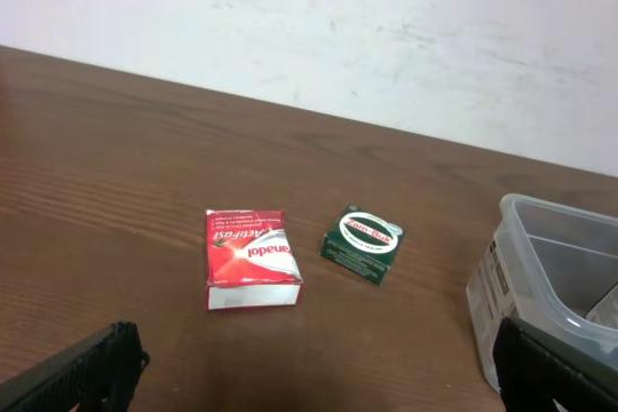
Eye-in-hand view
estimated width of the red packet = 6.3 cm
